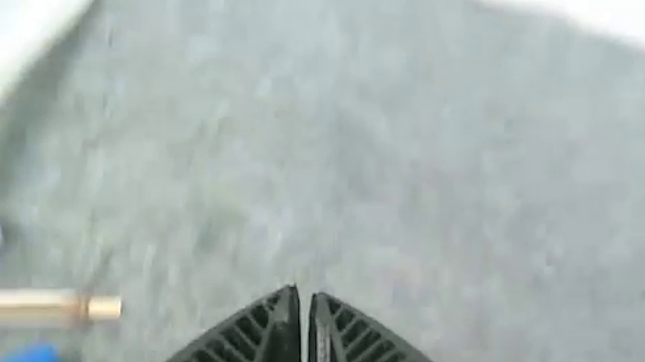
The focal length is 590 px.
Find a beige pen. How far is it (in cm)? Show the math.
Position in the image: (17, 308)
Edges: (17, 288), (17, 328)
Apparent size = 328 − 288 = 40 px
Actual size ≈ 1.5 cm
Depth = focal length × actual size / apparent size = 590 × 1.5 / 40 = 22.1 cm
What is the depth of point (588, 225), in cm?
30.2
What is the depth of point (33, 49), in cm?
29.7
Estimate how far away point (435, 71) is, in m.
0.356
